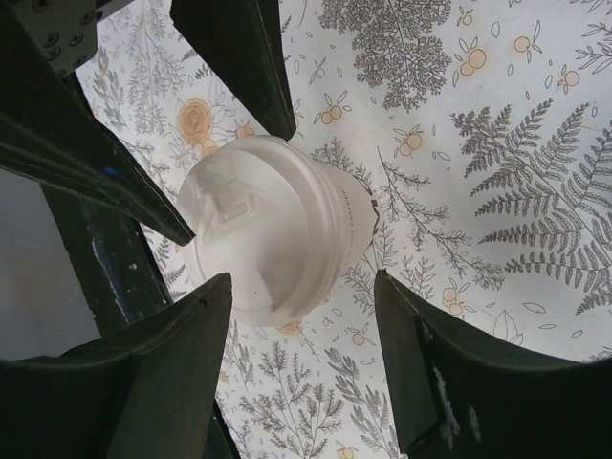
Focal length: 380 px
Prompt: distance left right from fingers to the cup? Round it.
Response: 0.01 metres to the left.

